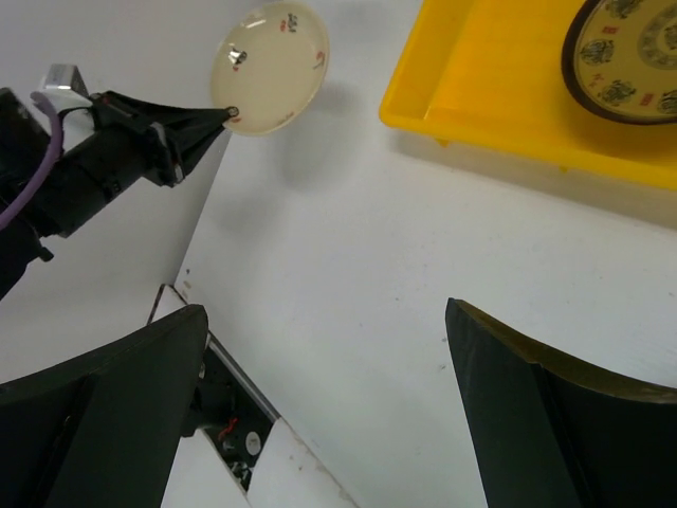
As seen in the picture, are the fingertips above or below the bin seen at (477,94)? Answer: below
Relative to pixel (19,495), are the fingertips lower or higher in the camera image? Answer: higher
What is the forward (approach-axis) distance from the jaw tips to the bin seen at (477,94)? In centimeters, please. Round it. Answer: 32 centimeters
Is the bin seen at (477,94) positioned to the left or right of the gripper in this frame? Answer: right
